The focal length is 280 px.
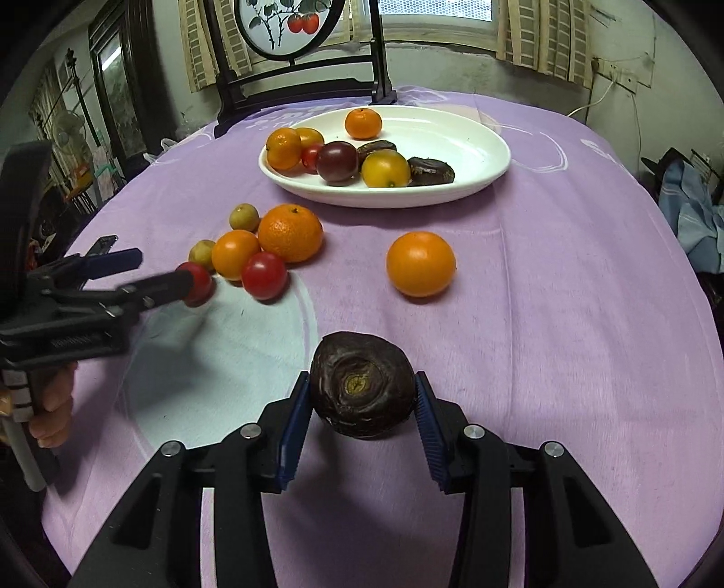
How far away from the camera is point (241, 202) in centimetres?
24.8

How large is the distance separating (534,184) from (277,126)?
1.278 ft

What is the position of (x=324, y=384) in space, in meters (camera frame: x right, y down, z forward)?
(-0.016, 0.031, 0.108)

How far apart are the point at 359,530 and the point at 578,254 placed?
0.749ft

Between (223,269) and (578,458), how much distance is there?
238 millimetres

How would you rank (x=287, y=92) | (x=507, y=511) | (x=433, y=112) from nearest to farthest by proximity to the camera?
(x=507, y=511)
(x=433, y=112)
(x=287, y=92)

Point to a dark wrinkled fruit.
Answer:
(362,385)

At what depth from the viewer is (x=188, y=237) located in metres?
0.228

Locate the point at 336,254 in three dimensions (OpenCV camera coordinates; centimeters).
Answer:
(-1.9, -3.8, 19.2)

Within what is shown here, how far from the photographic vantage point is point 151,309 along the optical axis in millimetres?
119

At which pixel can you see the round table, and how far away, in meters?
[588, 316], 0.136 meters

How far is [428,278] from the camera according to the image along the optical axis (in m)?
0.144

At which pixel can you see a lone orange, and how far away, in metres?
[420,263], 0.142 metres

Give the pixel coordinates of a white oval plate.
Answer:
[479, 131]

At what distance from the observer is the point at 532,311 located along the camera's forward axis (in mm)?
147

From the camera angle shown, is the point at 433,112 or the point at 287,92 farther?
the point at 287,92

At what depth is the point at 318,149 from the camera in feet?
0.776

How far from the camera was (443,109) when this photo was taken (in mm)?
348

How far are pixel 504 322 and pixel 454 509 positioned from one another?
0.104m

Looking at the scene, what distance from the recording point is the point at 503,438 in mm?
109
